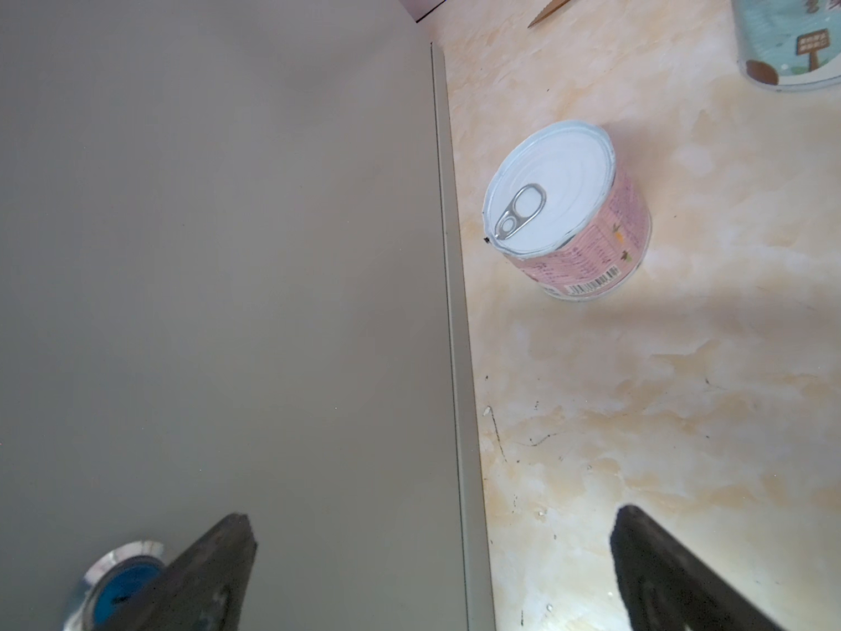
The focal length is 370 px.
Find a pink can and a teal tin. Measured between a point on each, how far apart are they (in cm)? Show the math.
Pink can: pixel (565, 213), depth ≈ 18.4 cm
Teal tin: pixel (806, 42), depth ≈ 16.7 cm
Gap across the image ≈ 12.2 cm
Depth gap = 18.4 − 16.7 = 1.7 cm
Distance = √(gap across the image² + depth gap²) = √(12.2² + 1.7²) = 12.3 cm
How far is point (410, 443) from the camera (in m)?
0.205
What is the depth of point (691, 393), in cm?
17.5
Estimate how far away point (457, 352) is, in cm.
26.3
